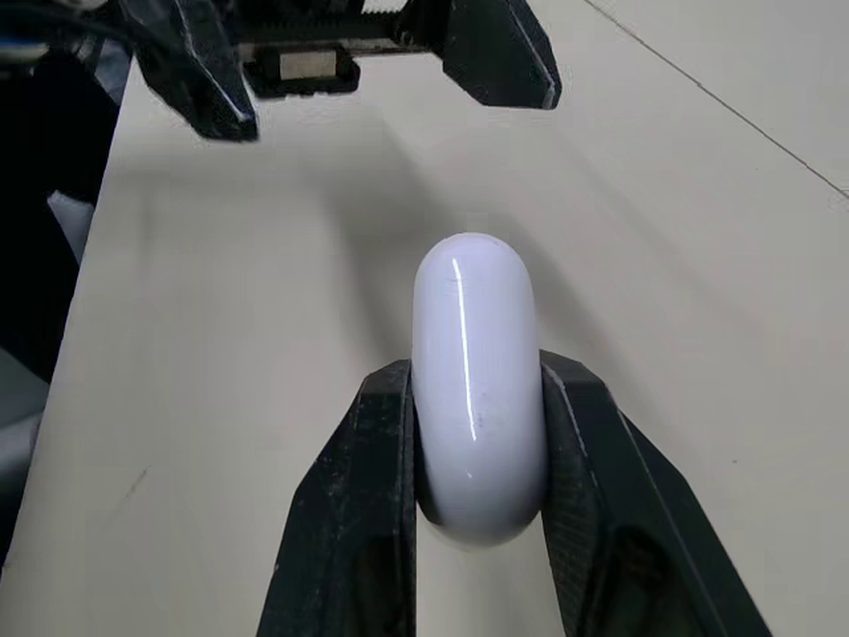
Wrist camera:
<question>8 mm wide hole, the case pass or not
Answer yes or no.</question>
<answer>No</answer>
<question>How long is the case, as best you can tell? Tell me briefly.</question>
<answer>From one end to the other, the case is roughly 51 mm.</answer>
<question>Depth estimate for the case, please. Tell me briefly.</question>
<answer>The camera sees the case at a depth of 76 mm.</answer>
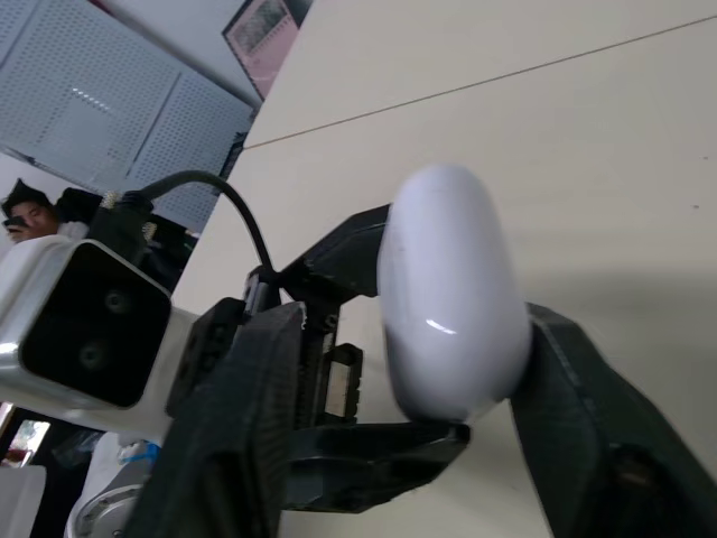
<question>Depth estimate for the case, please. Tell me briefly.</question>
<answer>The camera sees the case at a depth of 75 mm.</answer>
